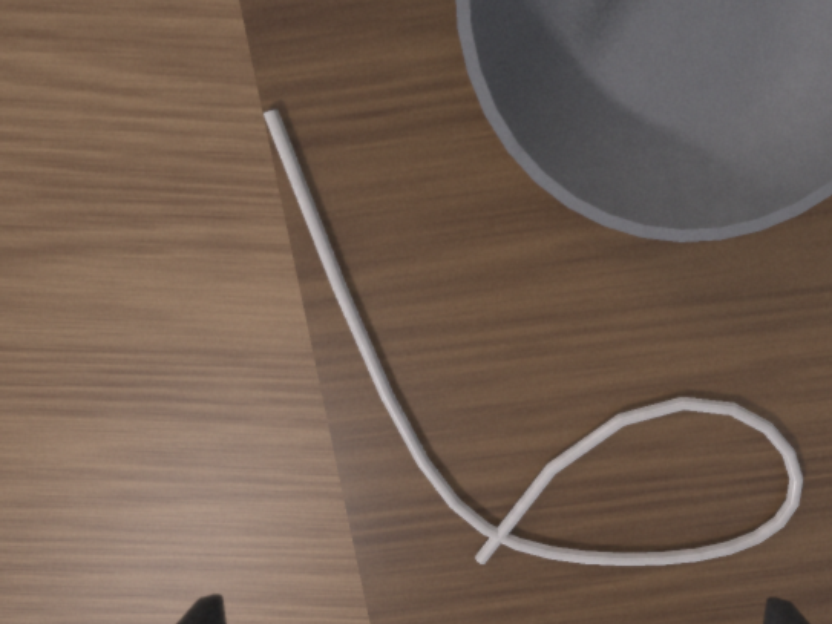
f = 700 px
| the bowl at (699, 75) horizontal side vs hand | right |
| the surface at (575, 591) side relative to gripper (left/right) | right |
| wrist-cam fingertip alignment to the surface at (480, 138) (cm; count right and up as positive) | [+0, +6] |
